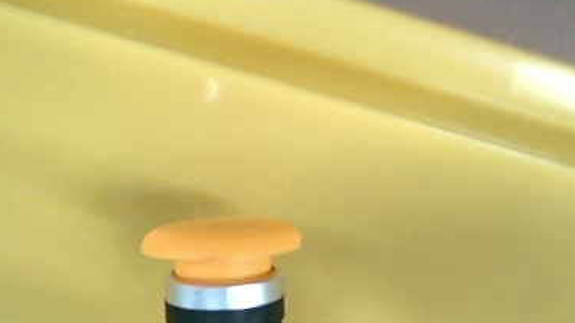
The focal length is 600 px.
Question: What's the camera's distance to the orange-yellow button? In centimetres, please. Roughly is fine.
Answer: Looks like 14 cm.

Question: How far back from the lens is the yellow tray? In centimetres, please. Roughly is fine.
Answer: About 17 cm.

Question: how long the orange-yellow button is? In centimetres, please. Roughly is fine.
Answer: Best guess, 3 cm.

